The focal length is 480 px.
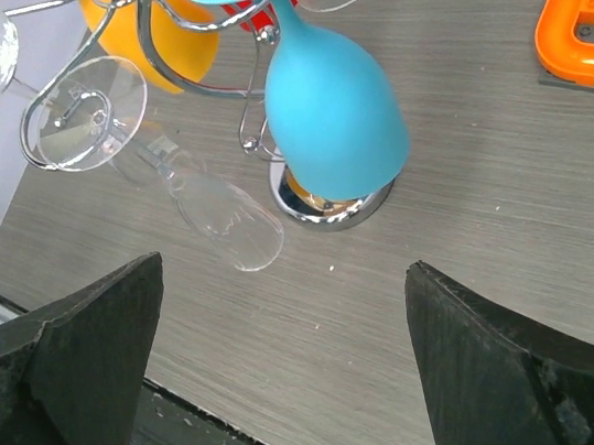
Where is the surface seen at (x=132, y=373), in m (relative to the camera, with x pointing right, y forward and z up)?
(-0.043, 0.124, -0.039)

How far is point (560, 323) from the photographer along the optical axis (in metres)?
0.407

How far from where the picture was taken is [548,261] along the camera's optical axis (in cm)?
42.3

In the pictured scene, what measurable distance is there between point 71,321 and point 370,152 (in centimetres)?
21.3

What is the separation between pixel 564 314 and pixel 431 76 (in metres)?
0.275

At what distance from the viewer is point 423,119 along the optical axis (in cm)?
51.0

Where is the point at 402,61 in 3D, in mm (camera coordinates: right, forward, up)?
(120, 540, 184)

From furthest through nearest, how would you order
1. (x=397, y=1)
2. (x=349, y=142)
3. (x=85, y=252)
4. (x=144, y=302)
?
(x=85, y=252) → (x=397, y=1) → (x=349, y=142) → (x=144, y=302)

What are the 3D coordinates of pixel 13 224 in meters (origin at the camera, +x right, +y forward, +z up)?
(-0.462, 0.763, -0.003)

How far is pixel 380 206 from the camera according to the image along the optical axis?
503 millimetres

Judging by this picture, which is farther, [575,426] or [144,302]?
[144,302]

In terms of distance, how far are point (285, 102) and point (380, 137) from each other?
5.9cm

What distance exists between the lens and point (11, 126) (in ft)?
2.714

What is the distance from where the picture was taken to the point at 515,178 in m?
0.453

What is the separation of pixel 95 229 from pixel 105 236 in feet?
0.078

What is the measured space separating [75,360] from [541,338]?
86 mm

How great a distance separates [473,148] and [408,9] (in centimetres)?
19.8

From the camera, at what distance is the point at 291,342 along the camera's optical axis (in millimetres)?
504

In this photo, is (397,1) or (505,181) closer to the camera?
(505,181)

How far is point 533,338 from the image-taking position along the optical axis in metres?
0.086

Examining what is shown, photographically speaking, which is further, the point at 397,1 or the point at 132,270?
the point at 397,1

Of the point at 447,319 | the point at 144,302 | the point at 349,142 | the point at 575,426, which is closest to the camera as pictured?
the point at 575,426

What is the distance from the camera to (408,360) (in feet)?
1.478
